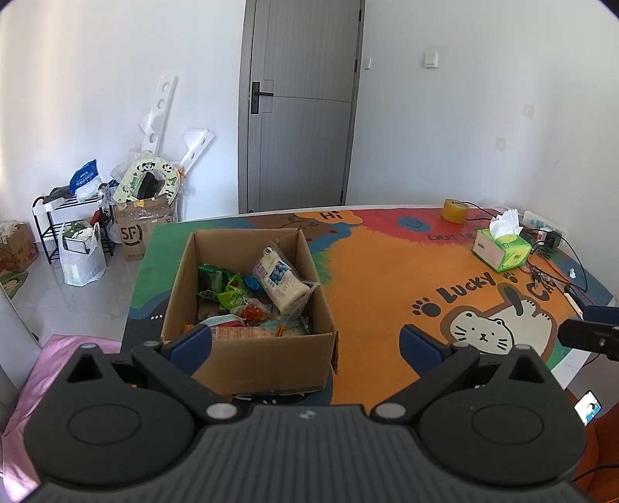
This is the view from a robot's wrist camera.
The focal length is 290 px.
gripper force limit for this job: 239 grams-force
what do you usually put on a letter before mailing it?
a postage stamp
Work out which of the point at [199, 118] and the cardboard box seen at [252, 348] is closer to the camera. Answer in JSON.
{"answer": "cardboard box seen at [252, 348]"}
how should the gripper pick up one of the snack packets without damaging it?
gently, with a light squeeze
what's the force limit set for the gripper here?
239 grams-force
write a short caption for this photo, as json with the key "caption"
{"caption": "a robot gripper facing an open box of packets on a colorful cartoon table"}
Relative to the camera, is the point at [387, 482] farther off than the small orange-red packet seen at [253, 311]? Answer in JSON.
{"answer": false}
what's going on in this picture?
a gripper with two dark arms points at a bright cartoon-print table holding an open cardboard box of packaged items, with a grey door and some clutter behind it.
